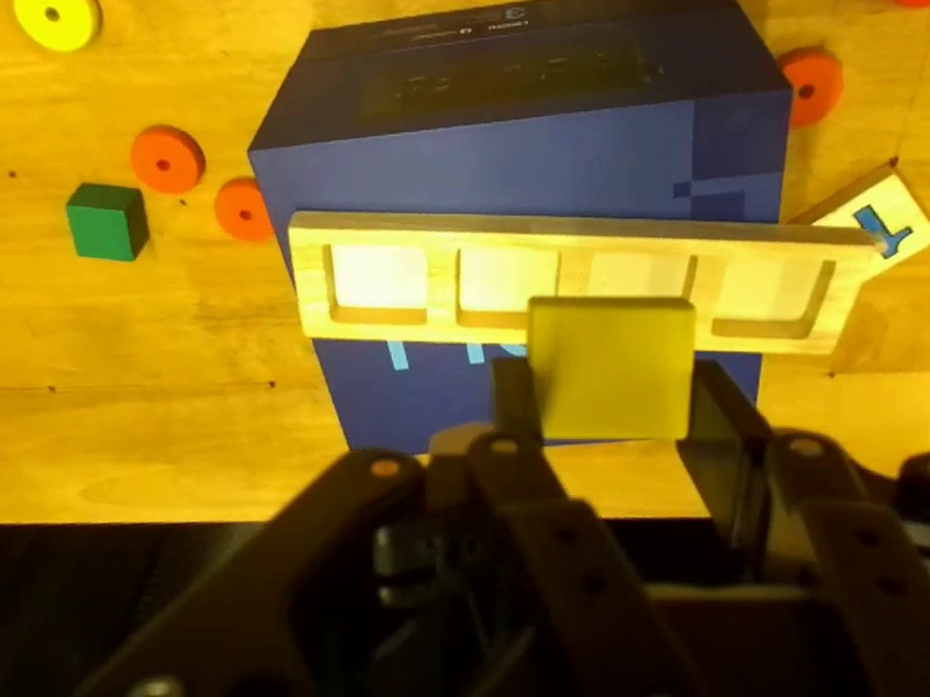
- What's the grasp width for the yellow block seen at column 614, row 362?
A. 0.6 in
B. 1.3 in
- B
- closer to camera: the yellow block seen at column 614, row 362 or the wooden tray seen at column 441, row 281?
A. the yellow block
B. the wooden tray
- A
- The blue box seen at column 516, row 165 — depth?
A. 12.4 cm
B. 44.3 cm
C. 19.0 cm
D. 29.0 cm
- D
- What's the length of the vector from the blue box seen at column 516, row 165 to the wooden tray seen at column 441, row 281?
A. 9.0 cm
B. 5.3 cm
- B
